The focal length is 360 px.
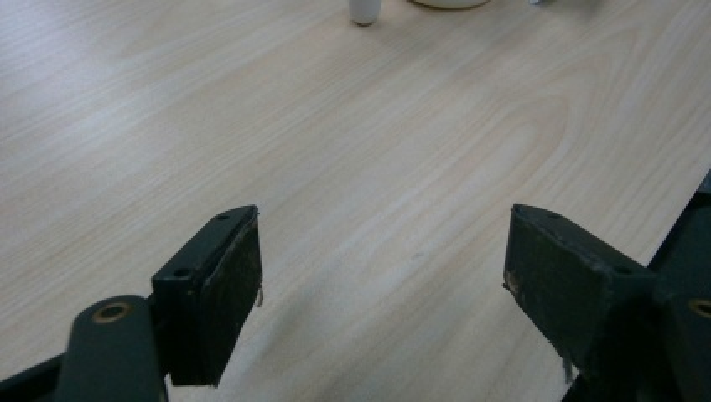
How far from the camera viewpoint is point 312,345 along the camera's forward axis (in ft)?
0.363

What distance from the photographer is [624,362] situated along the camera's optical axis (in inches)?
2.53

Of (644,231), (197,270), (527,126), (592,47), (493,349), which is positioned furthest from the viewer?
(592,47)

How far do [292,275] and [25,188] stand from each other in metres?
0.116

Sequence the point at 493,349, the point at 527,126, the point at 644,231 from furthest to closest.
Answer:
the point at 527,126
the point at 644,231
the point at 493,349

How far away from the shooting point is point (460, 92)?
0.174 metres

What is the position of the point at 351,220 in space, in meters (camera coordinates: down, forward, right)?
(0.007, 0.135, -0.001)

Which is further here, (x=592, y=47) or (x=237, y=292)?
(x=592, y=47)

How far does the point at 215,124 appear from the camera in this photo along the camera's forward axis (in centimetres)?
16.3

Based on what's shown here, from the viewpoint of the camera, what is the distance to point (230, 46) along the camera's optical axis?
0.641 ft

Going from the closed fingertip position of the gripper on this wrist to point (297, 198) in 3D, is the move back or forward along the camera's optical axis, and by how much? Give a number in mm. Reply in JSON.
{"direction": "forward", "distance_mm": 28}

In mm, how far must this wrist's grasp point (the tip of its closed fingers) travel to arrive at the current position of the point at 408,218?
25

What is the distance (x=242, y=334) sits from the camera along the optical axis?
0.369 ft

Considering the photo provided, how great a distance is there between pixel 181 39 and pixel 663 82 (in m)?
0.250

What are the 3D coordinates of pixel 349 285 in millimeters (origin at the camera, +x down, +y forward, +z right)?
(29, 121, -1)

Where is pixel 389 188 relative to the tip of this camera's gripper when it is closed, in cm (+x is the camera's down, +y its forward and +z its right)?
(-1.1, 3.1, 0.3)

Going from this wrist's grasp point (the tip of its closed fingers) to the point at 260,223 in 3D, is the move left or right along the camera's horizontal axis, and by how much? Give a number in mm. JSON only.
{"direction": "left", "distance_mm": 45}

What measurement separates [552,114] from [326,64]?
0.366ft

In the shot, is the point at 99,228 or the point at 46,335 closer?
the point at 46,335

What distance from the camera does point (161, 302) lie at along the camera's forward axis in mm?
64

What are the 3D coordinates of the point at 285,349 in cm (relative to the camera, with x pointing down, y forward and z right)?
(4.5, 11.0, -2.1)

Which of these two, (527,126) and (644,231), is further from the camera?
(527,126)

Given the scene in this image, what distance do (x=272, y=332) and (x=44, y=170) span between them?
0.121 m

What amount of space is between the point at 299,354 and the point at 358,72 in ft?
0.438

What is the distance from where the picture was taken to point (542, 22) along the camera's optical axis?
0.680 ft

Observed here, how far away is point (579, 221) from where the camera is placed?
0.440ft

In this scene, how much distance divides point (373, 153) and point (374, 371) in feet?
0.276
